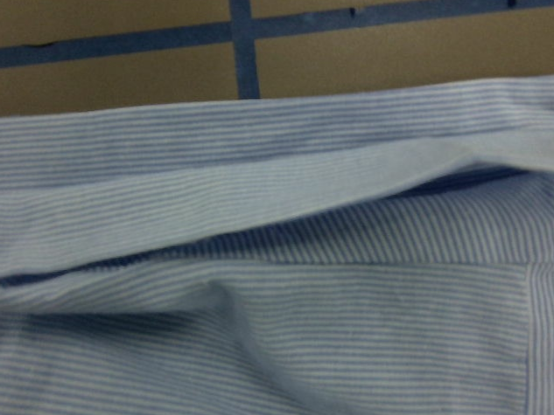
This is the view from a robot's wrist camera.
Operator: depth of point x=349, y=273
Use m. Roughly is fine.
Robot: About 0.16 m.
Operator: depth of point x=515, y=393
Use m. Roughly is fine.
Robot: About 0.16 m.
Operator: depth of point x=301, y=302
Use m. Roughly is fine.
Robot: About 0.16 m.
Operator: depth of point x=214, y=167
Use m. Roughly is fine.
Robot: About 0.16 m.
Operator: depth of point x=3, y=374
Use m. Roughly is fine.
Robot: About 0.16 m.
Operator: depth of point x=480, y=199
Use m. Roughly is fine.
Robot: About 0.17 m.
